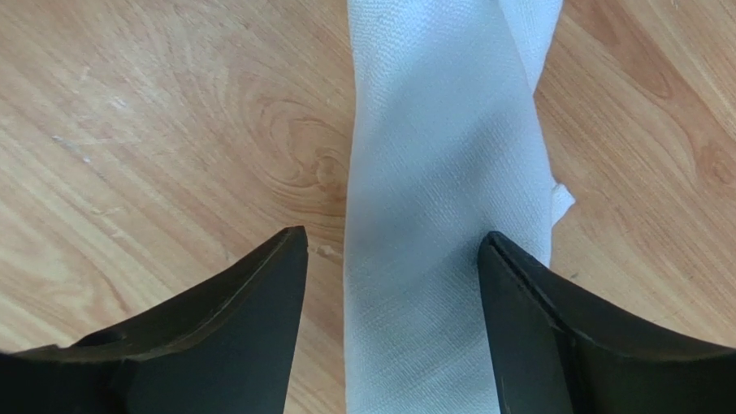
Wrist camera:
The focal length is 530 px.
Find the distance between the napkin at (436, 173) and the camera. 142 millimetres
Find the distance between the surface at (607, 35) and the camera. 167 millimetres
Find the distance between the surface at (675, 192) and the camera. 182 millimetres
Find the distance between the surface at (475, 118) and the camera. 140 millimetres
Find the distance between the surface at (374, 224) and the camera. 146 millimetres
Find the distance between the surface at (356, 196) and the camera. 148 millimetres
